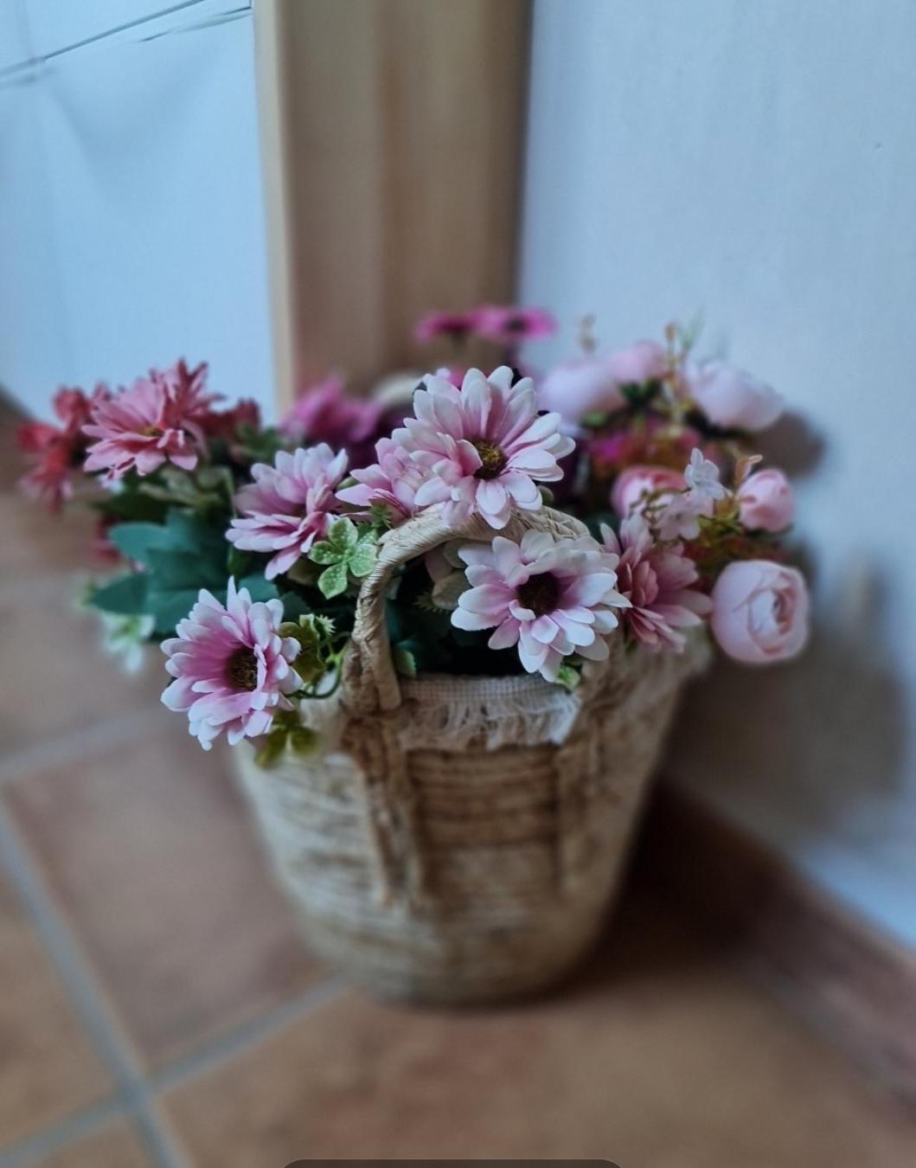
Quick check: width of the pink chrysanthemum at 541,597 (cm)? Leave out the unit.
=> 7.6
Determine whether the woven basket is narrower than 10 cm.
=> No.
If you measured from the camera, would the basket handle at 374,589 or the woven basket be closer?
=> basket handle
